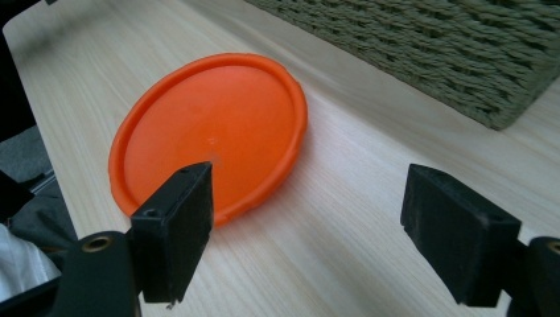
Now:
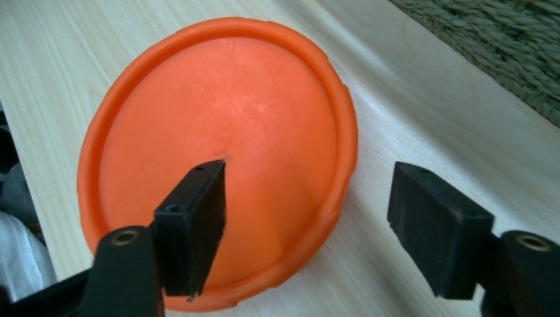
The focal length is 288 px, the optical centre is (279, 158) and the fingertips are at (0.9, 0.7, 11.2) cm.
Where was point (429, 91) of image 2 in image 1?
[355, 87]
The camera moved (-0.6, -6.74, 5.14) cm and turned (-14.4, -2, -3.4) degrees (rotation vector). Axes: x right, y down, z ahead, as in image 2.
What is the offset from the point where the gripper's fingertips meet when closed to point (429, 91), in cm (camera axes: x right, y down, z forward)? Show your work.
Match in image 1: (355, 87)
Lens distortion: small
With the camera's turn undone = (355, 87) rotated by (14.4, 2, 3.4) degrees = (381, 8)
Shift in y = 8 - 91 = -83 px
Pixels from centre = 8 - 158 = -150 px
Depth = (focal length · move down - pixels from centre · move ahead) / shift = (288 · (-6.74) - (-150) · 5.14) / (-83) = (-1941.12 - (-771)) / (-83) = -1170.12 / (-83) = 14.1 cm
Right of the camera = (x - centre x) · depth / focal length = (429 - 279) · 14.1 / 288 = 7.3 cm
Down from the camera = (y - centre y) · depth / focal length = (91 - 158) · 14.1 / 288 = -3.3 cm
Offset = (right, down, depth) - fingertips = (7.3, -3.3, 14.1) - (0.9, 0.7, 11.2) = (6.4, -4.0, 2.9) cm
Between the fingers? no
